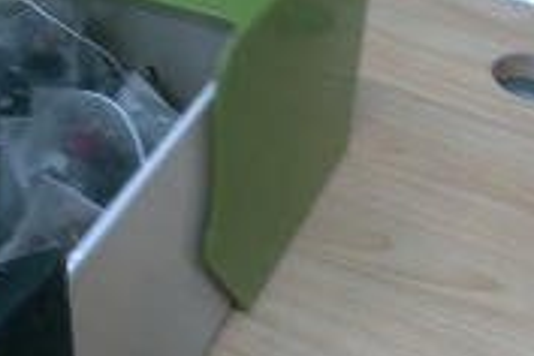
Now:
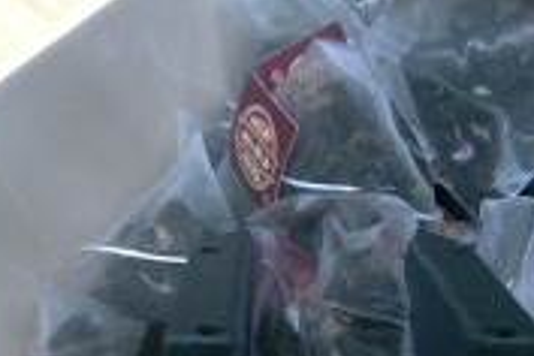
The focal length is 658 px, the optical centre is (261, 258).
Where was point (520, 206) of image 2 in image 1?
[24, 122]
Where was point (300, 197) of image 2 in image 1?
out of view
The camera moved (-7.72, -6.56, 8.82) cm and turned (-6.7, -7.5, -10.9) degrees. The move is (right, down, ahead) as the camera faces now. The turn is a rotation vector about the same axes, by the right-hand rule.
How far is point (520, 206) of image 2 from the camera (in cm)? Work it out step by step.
Match in image 1: (24, 122)
Lens distortion: small
Without the rotation = (24, 122) rotated by (6.7, 7.5, 10.9) degrees = (147, 11)
Parallax in x = 147 - 520 = -373 px
Pixels from centre = 147 - 261 = -114 px
Depth = (focal length * move right - pixels from centre * move ahead) / parallax = (658 * (-7.72) - (-114) * 8.82) / (-373) = (-5079.76 - (-1005.48)) / (-373) = -4074.28 / (-373) = 10.9 cm
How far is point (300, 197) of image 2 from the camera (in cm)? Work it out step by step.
Match in image 1: out of view, so can't triangulate
Depth by eye ~ 11.5 cm
